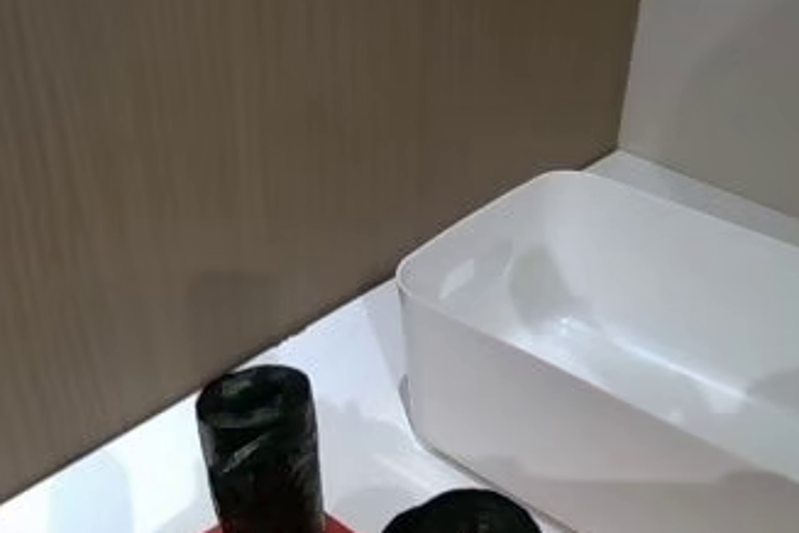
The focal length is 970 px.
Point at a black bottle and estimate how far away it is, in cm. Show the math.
Pixel: (252, 409)
Opposite edges: (223, 531), (321, 512)
Size in the image = sqrt((321 - 223)^2 + (531 - 512)^2) = 100 px
Actual size ≈ 4.2 cm
Depth = focal length * actual size / size in the image = 970 * 4.2 / 100 = 40.7 cm
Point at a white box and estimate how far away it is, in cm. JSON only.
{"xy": [731, 407], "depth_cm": 63.7}
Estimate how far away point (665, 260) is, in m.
0.642
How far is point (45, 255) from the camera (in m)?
0.505
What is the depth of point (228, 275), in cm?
61.5
